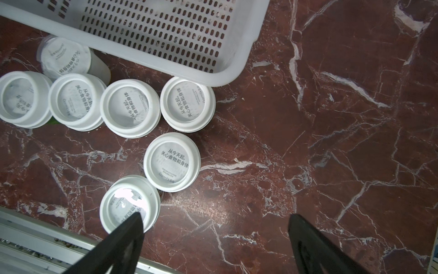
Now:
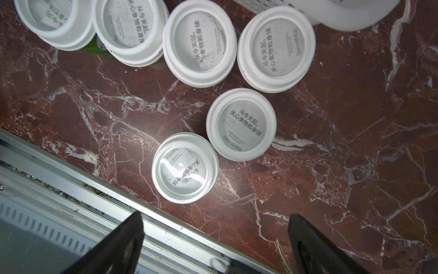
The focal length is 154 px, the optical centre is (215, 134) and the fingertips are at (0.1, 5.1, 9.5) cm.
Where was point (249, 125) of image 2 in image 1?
[178, 160]
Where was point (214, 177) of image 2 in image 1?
[156, 211]
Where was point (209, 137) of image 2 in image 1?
[147, 176]
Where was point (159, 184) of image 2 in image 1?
[107, 225]
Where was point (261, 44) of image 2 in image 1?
[176, 99]
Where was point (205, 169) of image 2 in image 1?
[146, 204]
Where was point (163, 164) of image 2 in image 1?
[111, 206]
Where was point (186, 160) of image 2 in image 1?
[129, 199]
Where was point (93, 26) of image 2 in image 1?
[50, 109]
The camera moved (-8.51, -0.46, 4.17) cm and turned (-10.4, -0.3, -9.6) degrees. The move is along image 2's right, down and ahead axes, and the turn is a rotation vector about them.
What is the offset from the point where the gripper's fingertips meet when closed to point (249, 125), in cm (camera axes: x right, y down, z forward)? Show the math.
In image 1: (178, 160)
Lens distortion: small
Corrected for the turn = (178, 160) rotated by (10.4, 0.3, 9.6) degrees = (178, 126)
Shift in x = 178 − 249 = -71 px
Pixels from centre = 178 − 215 = -37 px
Depth = (focal length × move right − pixels from centre × move ahead) ÷ shift = (154 × (-8.51) − (-37) × 4.17) ÷ (-71) = (-1310.54 − (-154.29)) ÷ (-71) = -1156.25 ÷ (-71) = 16.3 cm
Right of the camera = (x − centre x) × depth ÷ focal length = (249 − 215) × 16.3 ÷ 154 = 3.6 cm
Down from the camera = (y − centre y) × depth ÷ focal length = (125 − 134) × 16.3 ÷ 154 = -1.0 cm
From the fingertips = (right, down, depth) − fingertips = (3.6, -1.0, 16.3) − (0.1, 5.1, 9.5) = (3.5, -6.1, 6.8) cm
Would closing now pinch that exact spot? no
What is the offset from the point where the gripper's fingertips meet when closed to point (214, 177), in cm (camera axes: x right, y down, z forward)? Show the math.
In image 1: (156, 211)
Lens distortion: small
Corrected for the turn = (156, 211) rotated by (10.4, 0.3, 9.6) degrees = (152, 169)
Shift in x = 152 − 214 = -62 px
Pixels from centre = 152 − 215 = -63 px
Depth = (focal length × move right − pixels from centre × move ahead) ÷ shift = (154 × (-8.51) − (-63) × 4.17) ÷ (-62) = (-1310.54 − (-262.71)) ÷ (-62) = -1047.83 ÷ (-62) = 16.9 cm
Right of the camera ≈ -0.1 cm
Down from the camera ≈ 4.4 cm
From the fingertips = (right, down, depth) − fingertips = (-0.1, 4.4, 16.9) − (0.1, 5.1, 9.5) = (-0.2, -0.7, 7.4) cm
Would closing now pinch that exact spot? no
